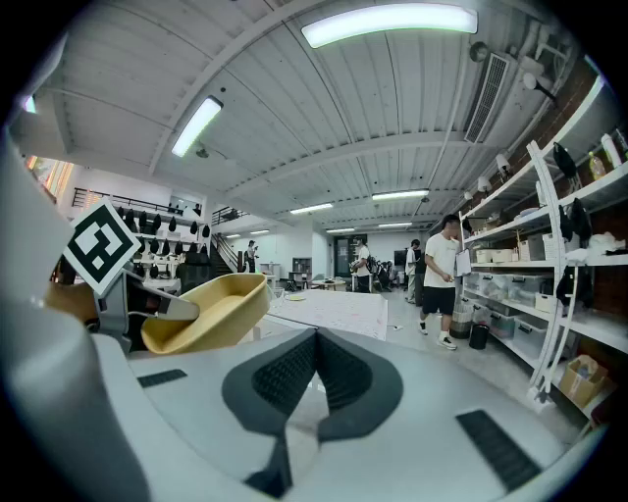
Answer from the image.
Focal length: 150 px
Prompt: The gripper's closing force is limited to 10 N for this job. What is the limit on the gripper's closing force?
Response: 10 N

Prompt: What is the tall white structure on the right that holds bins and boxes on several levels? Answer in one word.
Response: Shelf

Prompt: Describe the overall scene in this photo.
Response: A wide fisheye view shows a large indoor workspace with a white ribbed ceiling and long bright lights. A gripper fills the foreground, with a yellow container held up at the left, while white shelves full of bins and supplies line the right side. Several people are standing or walking further back in the room.

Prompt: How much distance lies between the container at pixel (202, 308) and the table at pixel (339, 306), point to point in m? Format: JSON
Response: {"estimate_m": 0.76}

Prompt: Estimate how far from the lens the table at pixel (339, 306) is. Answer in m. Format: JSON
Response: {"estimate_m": 0.85}

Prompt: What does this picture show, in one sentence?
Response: It shows a gripper's-eye fisheye view of a busy workshop-like room with a yellow container on the left, storage shelves on the right and people in the background.

